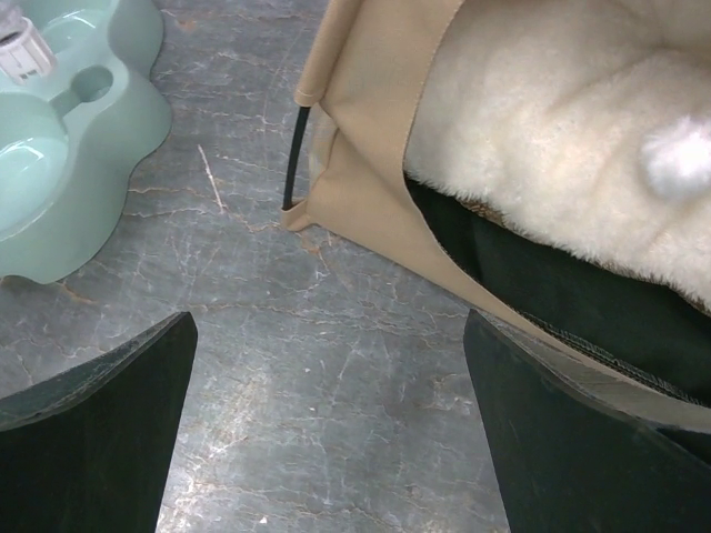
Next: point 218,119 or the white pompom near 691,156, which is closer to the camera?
the white pompom near 691,156

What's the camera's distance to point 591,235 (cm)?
28.4 centimeters

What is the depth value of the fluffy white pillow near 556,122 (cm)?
27.3 centimeters

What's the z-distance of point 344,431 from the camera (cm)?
31.2 centimeters

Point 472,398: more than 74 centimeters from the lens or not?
nope

